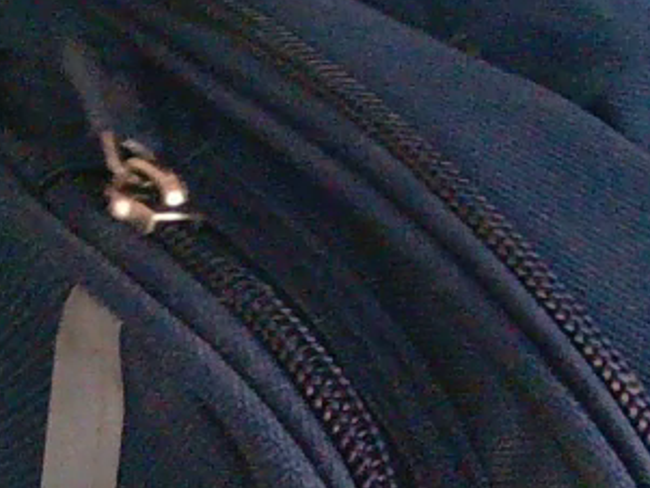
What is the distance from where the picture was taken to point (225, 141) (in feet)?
0.357

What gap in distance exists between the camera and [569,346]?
9.2 centimetres

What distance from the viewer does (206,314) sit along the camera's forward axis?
91 mm

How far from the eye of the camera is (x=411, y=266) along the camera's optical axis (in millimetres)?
98

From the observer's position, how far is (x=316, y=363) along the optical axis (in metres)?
0.091

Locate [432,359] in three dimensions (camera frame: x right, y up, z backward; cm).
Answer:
(1.3, -1.4, -9.7)

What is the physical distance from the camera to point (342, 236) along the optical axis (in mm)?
102

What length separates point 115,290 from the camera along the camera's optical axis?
9.4cm

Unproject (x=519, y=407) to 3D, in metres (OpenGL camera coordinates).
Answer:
(0.022, -0.018, -0.094)

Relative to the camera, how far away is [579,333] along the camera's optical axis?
0.305 feet

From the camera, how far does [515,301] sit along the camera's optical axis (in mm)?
94
